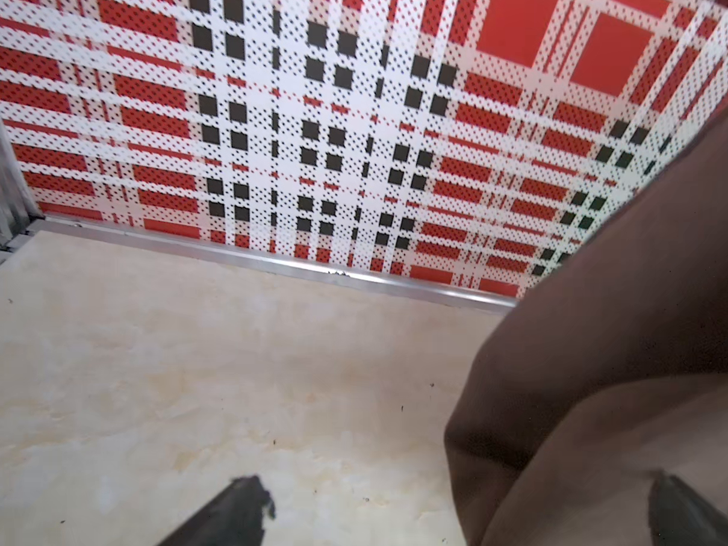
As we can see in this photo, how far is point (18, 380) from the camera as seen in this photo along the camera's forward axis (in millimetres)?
432

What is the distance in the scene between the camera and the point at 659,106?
0.428 m

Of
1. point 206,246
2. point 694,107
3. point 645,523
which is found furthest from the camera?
point 206,246

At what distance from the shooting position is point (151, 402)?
42.9cm

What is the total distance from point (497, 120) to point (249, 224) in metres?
0.362

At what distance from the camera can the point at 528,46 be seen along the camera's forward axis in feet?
1.357

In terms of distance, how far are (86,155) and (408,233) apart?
0.395m

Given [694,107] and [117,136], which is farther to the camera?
[117,136]

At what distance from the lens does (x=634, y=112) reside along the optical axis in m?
0.439

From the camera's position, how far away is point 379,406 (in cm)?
45.0

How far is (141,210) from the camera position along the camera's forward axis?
0.609 metres

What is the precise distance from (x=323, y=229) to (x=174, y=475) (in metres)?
0.329

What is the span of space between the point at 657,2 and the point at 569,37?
9.3cm

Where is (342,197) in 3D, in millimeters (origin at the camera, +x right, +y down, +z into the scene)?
(-23, -96, 572)

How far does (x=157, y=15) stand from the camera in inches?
17.81

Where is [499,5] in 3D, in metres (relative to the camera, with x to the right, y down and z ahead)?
(0.140, -0.258, 0.394)

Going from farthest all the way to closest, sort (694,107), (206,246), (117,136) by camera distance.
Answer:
(206,246)
(117,136)
(694,107)

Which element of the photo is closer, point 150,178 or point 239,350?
point 239,350

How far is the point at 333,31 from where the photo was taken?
1.434 feet

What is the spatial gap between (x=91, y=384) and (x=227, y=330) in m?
0.119

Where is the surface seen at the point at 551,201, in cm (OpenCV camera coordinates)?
(26.7, -9.6, 53.6)

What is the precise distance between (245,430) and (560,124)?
47.0 centimetres

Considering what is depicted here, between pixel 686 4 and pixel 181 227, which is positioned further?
pixel 181 227
